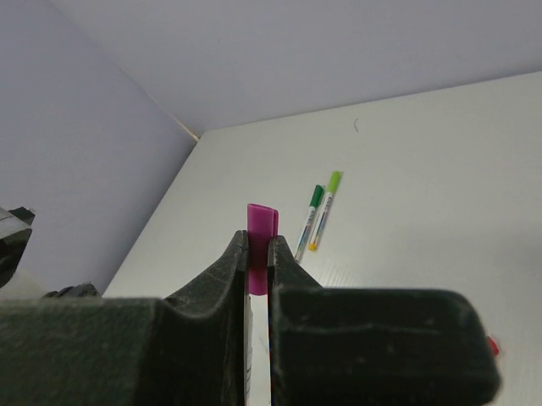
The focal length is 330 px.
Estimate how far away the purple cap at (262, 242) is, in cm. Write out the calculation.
True size ≈ 3.8 cm
Edge pixels: (262, 205), (262, 294)
Size in pixels = 294 − 205 = 89 px
Distance from the camera = focal length × true size / size in pixels = 330 × 3.8 / 89 = 14.1 cm
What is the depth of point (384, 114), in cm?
57.5
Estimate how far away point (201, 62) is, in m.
0.689
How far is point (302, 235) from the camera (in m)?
0.508
